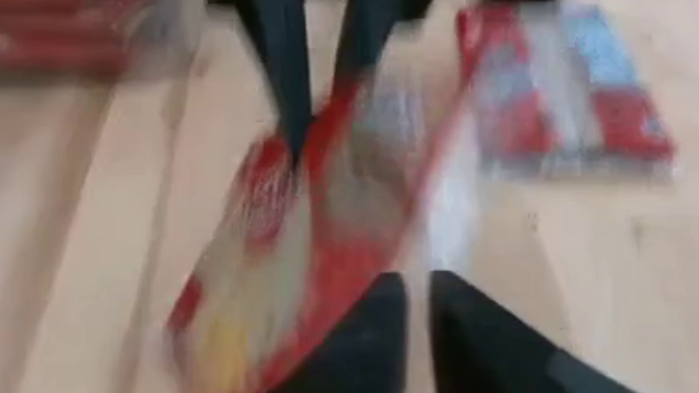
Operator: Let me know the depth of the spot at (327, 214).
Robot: 15.0 cm
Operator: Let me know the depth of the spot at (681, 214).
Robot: 29.8 cm
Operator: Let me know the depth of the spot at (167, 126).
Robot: 35.5 cm
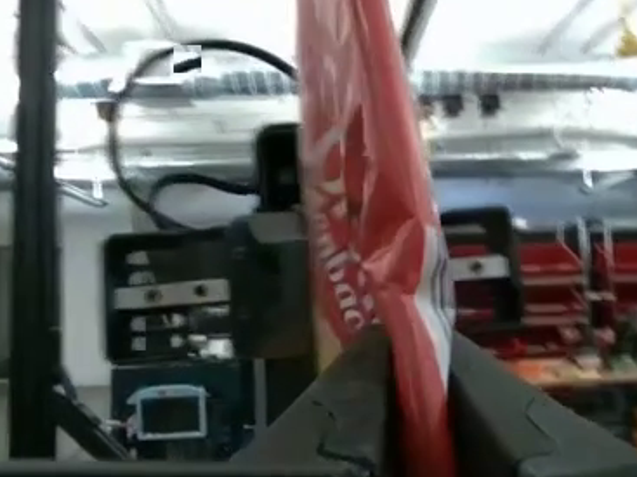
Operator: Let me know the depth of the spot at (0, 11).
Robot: 332.1 cm
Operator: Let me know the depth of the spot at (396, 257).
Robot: 9.1 cm
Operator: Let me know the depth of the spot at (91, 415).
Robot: 57.2 cm
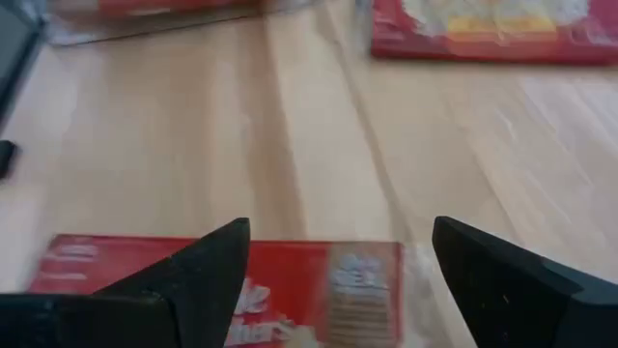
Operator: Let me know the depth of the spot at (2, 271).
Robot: 15.0 cm
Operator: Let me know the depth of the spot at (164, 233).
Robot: 15.3 cm
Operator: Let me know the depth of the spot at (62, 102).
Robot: 21.1 cm
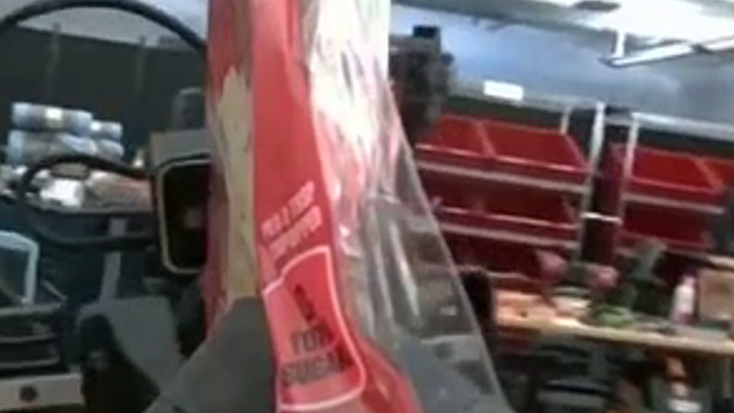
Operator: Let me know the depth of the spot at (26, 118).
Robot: 233.5 cm
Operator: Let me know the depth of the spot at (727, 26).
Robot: 470.3 cm
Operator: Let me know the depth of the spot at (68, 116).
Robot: 239.3 cm
